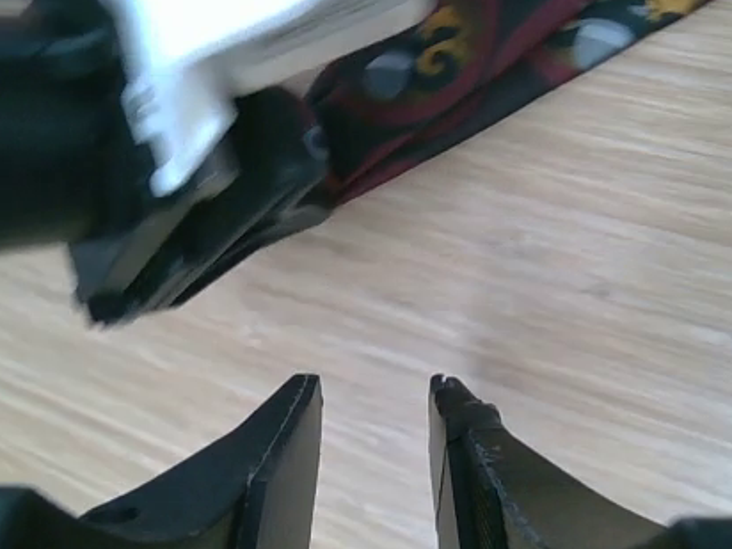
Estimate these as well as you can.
Q: how much farther is the spot at pixel (656,395) compared to the spot at pixel (258,450)
A: 0.13 m
B: 0.22 m
A: A: 0.13 m
Q: What's the camera's distance to the spot at pixel (445,263)?
A: 0.26 m
B: 0.14 m
A: A: 0.26 m
Q: For the spot at pixel (308,313) and the spot at pixel (693,262), whose distance to the camera is larger?
A: the spot at pixel (693,262)
B: the spot at pixel (308,313)
A: B: the spot at pixel (308,313)
